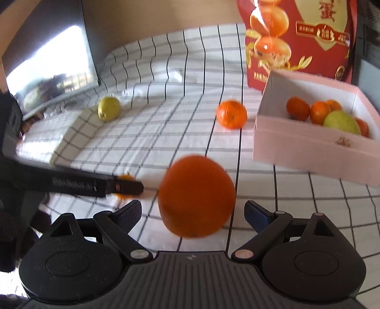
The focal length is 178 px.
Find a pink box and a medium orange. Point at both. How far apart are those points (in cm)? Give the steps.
Pink box: pixel (309, 145), depth: about 16.8 cm
Medium orange: pixel (231, 114), depth: about 25.8 cm
Difference across the image: about 8.8 cm
Depth difference = 25.8 - 16.8 = 9.0 cm
Total distance = sqrt(difference across the image^2 + depth difference^2) = sqrt(8.8^2 + 9.0^2) = 12.6 cm
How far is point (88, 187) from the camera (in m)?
0.135
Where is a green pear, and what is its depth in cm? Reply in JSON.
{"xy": [342, 122], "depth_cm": 16.8}
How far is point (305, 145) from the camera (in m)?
0.171
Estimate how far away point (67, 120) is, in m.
0.398
